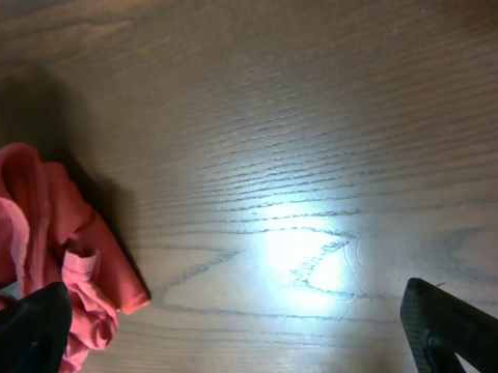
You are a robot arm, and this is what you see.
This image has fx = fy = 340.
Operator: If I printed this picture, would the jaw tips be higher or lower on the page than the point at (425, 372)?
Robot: higher
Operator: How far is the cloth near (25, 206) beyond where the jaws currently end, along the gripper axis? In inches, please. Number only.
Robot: 5.8
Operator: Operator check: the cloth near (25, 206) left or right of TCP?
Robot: left
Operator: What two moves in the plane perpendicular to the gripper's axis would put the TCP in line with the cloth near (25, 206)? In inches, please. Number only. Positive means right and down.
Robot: [-6.2, 1.9]
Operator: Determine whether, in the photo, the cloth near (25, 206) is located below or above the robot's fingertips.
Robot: above
